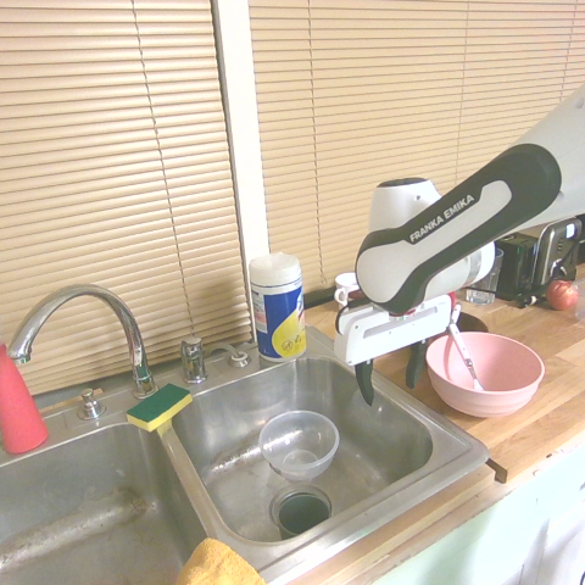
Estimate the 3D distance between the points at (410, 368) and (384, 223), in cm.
27.9
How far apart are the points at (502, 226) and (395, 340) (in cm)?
32.4
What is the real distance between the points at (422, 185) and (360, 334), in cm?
22.0
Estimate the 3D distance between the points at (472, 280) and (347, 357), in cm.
20.5
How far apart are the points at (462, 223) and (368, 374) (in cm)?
34.0
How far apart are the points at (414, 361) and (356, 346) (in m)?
0.14
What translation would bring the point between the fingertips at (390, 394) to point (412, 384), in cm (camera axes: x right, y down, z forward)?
3.8, -1.5, 0.8
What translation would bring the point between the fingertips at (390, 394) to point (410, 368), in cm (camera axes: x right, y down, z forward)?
3.3, -4.2, 0.4
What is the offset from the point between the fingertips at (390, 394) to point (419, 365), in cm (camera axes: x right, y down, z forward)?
4.6, -5.0, -0.9
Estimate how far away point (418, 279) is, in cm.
51.3
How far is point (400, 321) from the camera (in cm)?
72.1
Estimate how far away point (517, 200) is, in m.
0.41
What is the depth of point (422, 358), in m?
0.78
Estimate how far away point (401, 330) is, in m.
0.72
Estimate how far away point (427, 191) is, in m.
0.62
